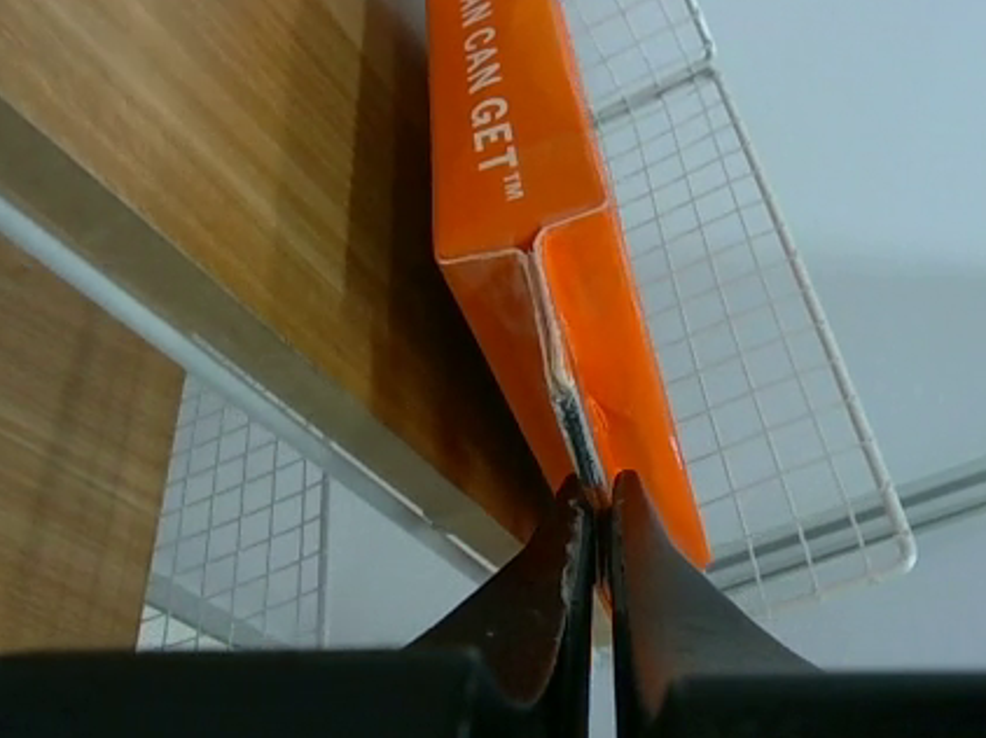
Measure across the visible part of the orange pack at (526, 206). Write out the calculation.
True size ≈ 2.5 cm
Opposite edges: (435, 231), (606, 185)
Size in the image = √((606 − 435)² + (231 − 185)²) = 177 px
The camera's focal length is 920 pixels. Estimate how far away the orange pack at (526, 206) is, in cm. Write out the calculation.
Depth = focal length × true size / size in the image = 920 × 2.5 / 177 = 13.0 cm
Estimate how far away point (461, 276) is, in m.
0.129
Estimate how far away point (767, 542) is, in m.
0.717
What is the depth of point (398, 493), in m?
0.152
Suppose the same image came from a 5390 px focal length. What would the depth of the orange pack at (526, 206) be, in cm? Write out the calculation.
Depth = focal length × true size / size in the image = 5390 × 2.5 / 177 = 76.1 cm
